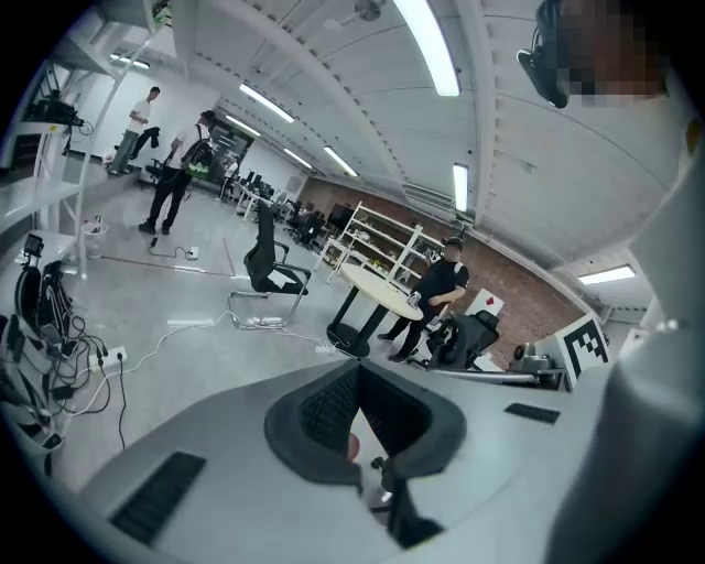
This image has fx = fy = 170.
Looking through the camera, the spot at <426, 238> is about three hundred forty-five centimetres away.
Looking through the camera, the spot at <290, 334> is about one hundred forty-two centimetres away.
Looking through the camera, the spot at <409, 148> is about two hundred thirty-seven centimetres away.
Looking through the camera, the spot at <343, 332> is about one hundred ninety-two centimetres away.
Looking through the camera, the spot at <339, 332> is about one hundred eighty-nine centimetres away.
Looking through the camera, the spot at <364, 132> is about two hundred twenty-five centimetres away.
